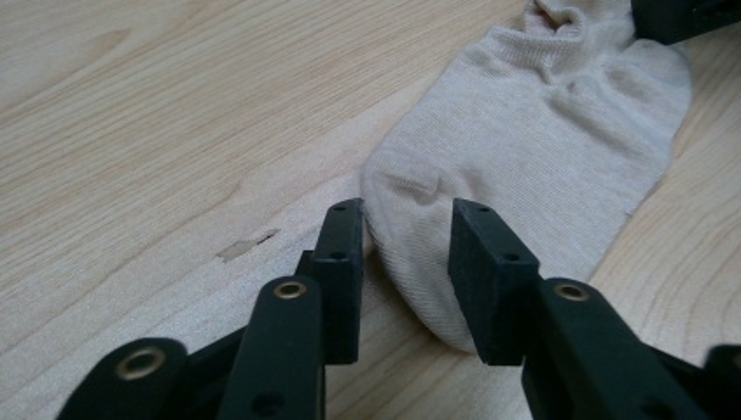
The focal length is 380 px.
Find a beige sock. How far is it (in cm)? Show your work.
Pixel: (533, 135)
Edge pixels: (436, 84), (612, 238)
Size in the image = sqrt((612 - 436)**2 + (238 - 84)**2) = 234 px
Real size ~ 8.2 cm
Distance from the camera = focal length * real size / size in the image = 380 * 8.2 / 234 = 13.3 cm
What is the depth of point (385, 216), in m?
0.100
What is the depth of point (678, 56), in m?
0.158
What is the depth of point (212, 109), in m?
0.140
